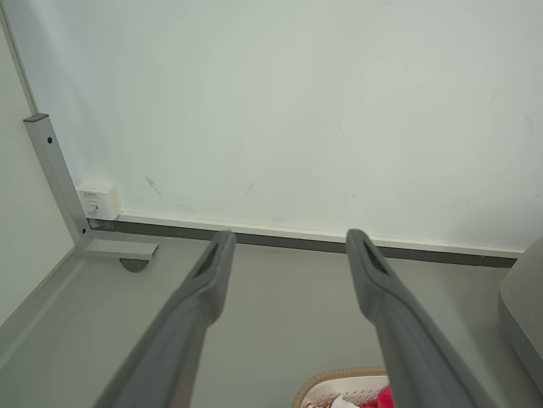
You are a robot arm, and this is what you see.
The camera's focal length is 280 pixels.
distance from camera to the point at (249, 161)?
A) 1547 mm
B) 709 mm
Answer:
B)
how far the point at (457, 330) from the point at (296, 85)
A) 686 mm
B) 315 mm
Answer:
A)
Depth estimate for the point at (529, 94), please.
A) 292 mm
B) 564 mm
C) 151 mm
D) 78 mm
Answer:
B)
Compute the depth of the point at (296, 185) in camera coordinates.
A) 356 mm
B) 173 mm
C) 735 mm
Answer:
C)
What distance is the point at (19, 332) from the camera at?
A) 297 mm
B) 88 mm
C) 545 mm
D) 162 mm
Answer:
C)
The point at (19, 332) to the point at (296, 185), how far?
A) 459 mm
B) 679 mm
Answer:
B)
